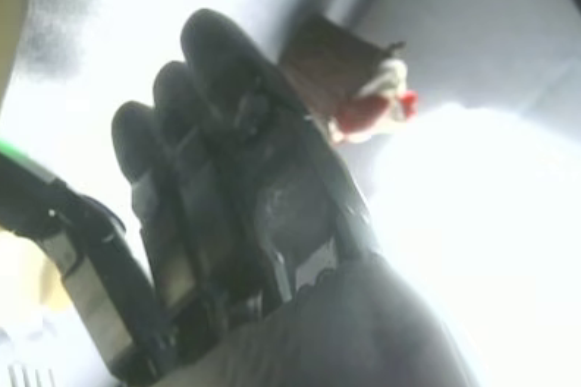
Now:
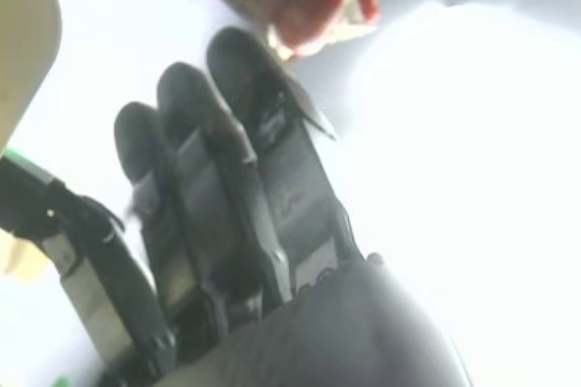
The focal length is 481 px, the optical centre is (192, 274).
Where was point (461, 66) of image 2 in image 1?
[473, 156]
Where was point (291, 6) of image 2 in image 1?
[350, 105]
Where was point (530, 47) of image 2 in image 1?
[531, 147]
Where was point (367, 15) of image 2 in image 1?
[407, 115]
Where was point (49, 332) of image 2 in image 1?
[90, 353]
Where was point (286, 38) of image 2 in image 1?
[343, 128]
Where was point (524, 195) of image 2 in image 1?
[520, 265]
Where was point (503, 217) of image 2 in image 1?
[502, 282]
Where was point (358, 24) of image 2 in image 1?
[400, 121]
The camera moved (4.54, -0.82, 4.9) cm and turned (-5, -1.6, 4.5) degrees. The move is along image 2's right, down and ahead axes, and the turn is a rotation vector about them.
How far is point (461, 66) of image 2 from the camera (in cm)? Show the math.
Match in image 1: (473, 156)
Lens distortion: small
With the camera's turn undone = (473, 156) rotated by (5, 1.6, -4.5) degrees = (487, 84)
Disparity in x = 487 - 461 = 26 px
Pixels from centre = 487 - 192 = 295 px
Depth = (focal length · move right - pixels from centre · move ahead) / disparity = (481 · 4.54 - 295 · 4.9) / 26 = (2183.74 - 1445.5) / 26 = 738.24 / 26 = 28.4 cm
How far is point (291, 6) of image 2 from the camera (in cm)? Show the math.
Match in image 1: (350, 105)
Lens distortion: small
With the camera's turn undone = (350, 105) rotated by (5, 1.6, -4.5) degrees = (355, 41)
Disparity in x = 355 - 291 = 64 px
Pixels from centre = 355 - 192 = 163 px
Depth = (focal length · move right - pixels from centre · move ahead) / disparity = (481 · 4.54 - 163 · 4.9) / 64 = (2183.74 - 798.7) / 64 = 1385.04 / 64 = 21.6 cm
